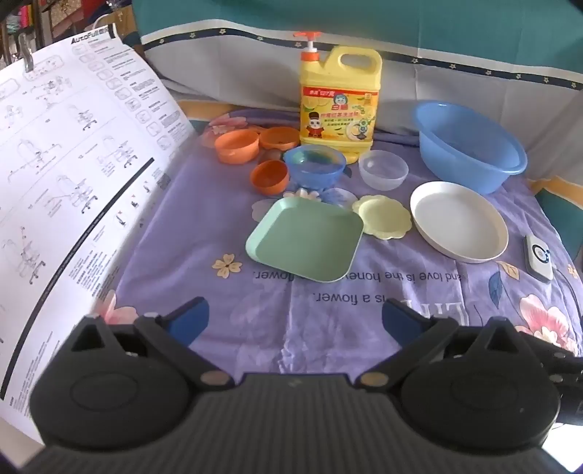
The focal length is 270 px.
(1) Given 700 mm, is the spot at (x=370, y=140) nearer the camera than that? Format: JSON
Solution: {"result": true}
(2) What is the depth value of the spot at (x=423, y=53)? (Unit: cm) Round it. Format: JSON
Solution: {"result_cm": 45}
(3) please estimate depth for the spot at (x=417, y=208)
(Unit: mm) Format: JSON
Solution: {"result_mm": 428}
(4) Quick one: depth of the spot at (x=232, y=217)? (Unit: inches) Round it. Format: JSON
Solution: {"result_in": 17}
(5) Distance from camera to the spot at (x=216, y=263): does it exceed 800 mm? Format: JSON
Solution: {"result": false}
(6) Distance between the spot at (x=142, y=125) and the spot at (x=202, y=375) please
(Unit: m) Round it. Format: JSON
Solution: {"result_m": 0.62}
